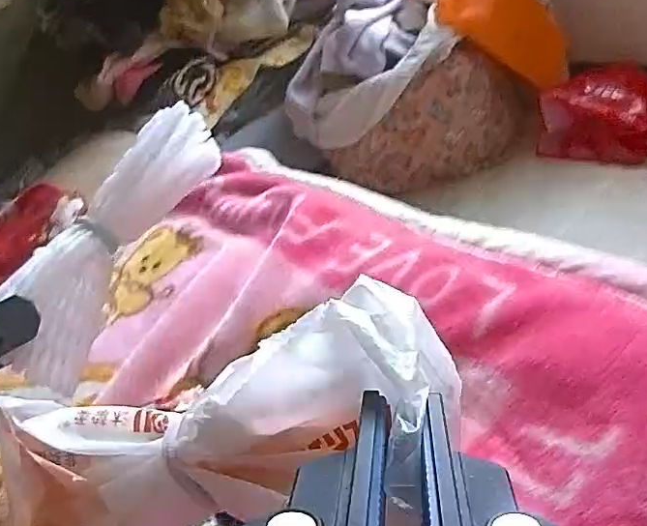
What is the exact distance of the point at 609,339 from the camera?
29.8 centimetres

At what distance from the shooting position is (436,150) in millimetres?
1472

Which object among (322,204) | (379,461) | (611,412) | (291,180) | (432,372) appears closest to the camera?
(379,461)

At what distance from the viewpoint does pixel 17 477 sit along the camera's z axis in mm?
148

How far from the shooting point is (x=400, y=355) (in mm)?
135

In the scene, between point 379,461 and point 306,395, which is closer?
point 379,461

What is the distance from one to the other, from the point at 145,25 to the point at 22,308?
1.628 m

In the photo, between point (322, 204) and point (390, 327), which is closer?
point (390, 327)

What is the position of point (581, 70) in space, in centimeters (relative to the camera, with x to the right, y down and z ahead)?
(73.0, -56.2, 152.9)

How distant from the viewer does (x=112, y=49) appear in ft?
5.260

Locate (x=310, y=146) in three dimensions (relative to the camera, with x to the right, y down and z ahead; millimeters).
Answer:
(-40, -343, 1731)

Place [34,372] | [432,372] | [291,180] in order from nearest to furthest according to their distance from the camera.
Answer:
[432,372], [34,372], [291,180]

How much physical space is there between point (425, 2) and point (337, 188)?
1077mm

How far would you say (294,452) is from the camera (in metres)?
0.136

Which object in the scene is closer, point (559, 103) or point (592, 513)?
point (592, 513)

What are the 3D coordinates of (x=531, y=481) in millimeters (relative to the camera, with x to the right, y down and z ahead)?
(98, 106, 260)

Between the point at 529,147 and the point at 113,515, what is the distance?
5.000ft

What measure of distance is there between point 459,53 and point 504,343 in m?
1.198

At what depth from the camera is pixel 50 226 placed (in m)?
1.023

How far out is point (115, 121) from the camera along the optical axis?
1.798m

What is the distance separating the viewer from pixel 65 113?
205.0 centimetres

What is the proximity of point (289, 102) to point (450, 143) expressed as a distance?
44.6cm

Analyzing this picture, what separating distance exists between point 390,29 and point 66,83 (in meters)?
1.296
